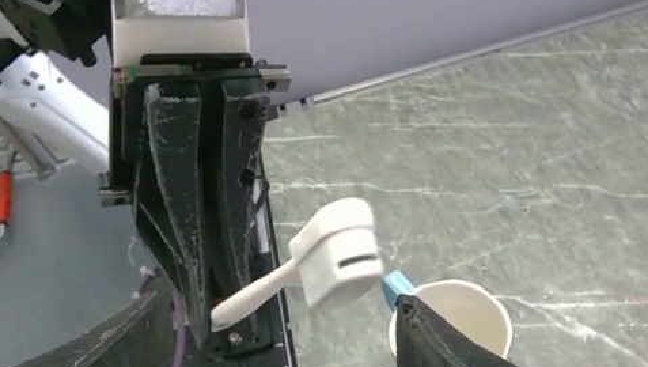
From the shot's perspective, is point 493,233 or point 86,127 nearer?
point 86,127

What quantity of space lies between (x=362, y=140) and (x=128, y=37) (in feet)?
1.707

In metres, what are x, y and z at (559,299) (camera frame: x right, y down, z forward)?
(0.219, 0.109, 0.551)

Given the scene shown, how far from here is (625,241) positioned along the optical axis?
0.578 meters

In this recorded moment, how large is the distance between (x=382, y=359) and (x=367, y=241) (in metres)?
0.428

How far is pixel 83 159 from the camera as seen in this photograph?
53.4cm

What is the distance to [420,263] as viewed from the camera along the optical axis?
0.606 metres

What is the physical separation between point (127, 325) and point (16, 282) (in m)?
0.677

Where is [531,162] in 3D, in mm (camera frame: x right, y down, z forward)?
(229, -22, 663)

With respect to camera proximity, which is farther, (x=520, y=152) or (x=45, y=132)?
(x=520, y=152)

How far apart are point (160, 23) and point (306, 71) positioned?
2.005 ft

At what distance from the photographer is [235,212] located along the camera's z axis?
27.5 centimetres

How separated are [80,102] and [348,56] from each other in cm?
40.1

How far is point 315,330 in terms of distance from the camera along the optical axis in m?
0.578

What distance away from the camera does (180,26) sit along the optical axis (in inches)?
9.18

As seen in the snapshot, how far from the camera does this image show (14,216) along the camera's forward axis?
2.525ft

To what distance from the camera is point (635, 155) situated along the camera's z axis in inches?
25.25

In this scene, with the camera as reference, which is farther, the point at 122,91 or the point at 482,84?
the point at 482,84

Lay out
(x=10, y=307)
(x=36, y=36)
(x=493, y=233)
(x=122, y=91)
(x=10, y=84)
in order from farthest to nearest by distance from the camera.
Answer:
1. (x=10, y=307)
2. (x=493, y=233)
3. (x=10, y=84)
4. (x=36, y=36)
5. (x=122, y=91)

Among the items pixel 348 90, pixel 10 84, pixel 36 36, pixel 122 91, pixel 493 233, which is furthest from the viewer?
pixel 348 90

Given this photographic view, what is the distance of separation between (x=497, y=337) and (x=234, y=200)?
0.234m

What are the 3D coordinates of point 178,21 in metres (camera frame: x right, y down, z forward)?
(-0.055, -0.061, 0.227)

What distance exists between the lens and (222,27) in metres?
0.243
